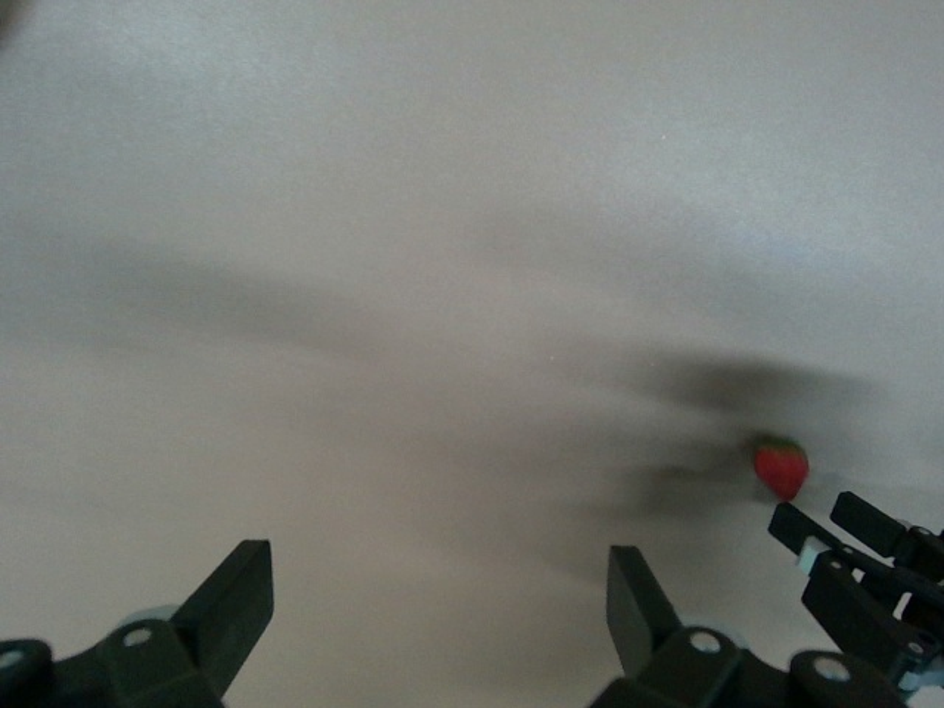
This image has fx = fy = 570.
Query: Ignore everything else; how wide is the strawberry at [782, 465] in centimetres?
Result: 3.9 centimeters
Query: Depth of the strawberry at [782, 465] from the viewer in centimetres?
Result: 36.4 centimeters
